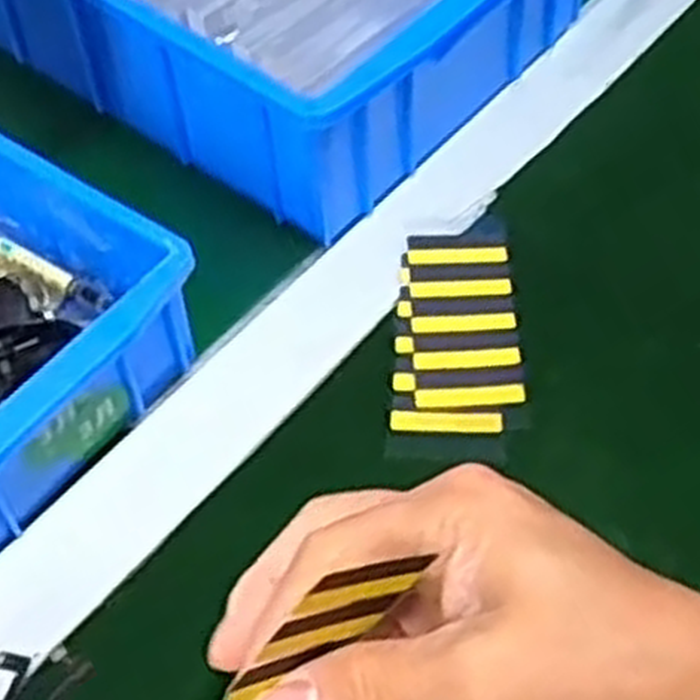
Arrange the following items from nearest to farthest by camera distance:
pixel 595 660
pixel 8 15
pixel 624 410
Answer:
pixel 595 660
pixel 624 410
pixel 8 15

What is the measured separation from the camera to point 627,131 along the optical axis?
0.47 metres

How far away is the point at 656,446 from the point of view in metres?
0.39

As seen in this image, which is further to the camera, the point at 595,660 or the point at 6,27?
the point at 6,27

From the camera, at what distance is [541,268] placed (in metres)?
0.43

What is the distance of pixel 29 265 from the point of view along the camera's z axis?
1.389 ft

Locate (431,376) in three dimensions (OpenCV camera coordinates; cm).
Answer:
(3.1, 1.0, 40.8)

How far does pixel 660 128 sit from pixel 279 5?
18.0cm

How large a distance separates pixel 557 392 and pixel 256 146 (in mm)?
153

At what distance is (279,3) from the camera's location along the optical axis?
0.42 metres

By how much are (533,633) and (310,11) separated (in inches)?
10.46

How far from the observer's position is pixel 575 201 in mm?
450

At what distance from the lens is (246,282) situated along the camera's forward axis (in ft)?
1.64

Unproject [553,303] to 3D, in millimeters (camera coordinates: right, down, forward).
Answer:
(79, -18, 416)

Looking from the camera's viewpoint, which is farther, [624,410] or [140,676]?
[624,410]

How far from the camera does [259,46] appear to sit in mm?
414

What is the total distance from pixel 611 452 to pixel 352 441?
93 millimetres

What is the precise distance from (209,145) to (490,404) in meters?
0.16

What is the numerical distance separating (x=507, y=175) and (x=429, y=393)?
0.12 meters

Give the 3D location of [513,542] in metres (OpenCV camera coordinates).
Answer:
(0.040, 0.046, 0.264)

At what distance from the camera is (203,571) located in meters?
0.38

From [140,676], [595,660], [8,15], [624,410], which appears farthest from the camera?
[8,15]
